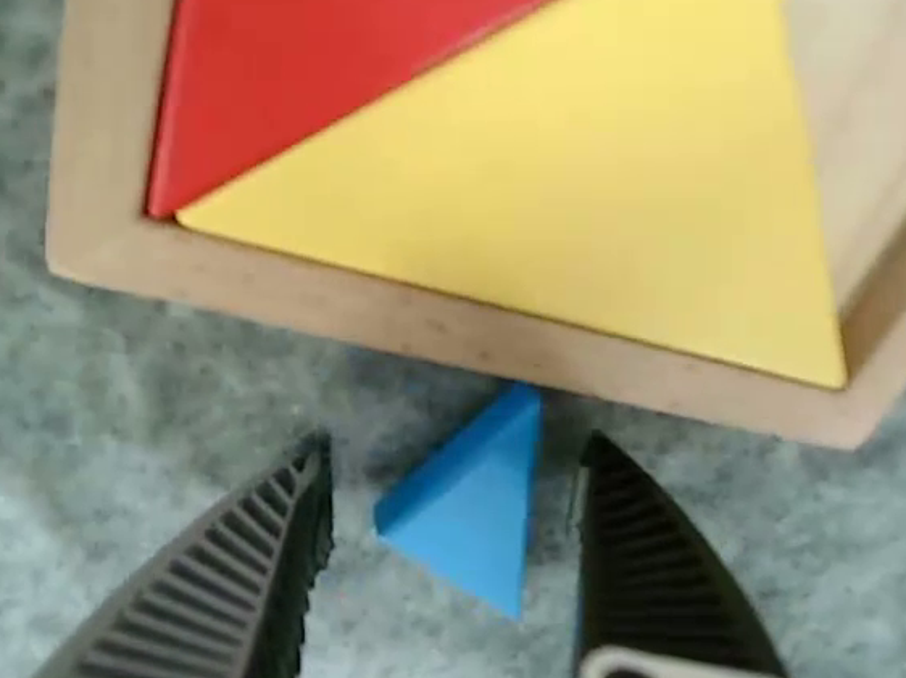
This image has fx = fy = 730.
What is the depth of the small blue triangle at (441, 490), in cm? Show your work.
Real size ≈ 2.2 cm
Edge pixels: (394, 484), (529, 502)
Apparent size = √((529 − 394)² + (502 − 484)²) = 136 px
Distance = focal length × real size ÷ apparent size = 730 × 2.2 ÷ 136 = 11.8 cm
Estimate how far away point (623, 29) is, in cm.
7.8
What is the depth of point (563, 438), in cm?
12.2
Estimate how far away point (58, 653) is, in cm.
8.2
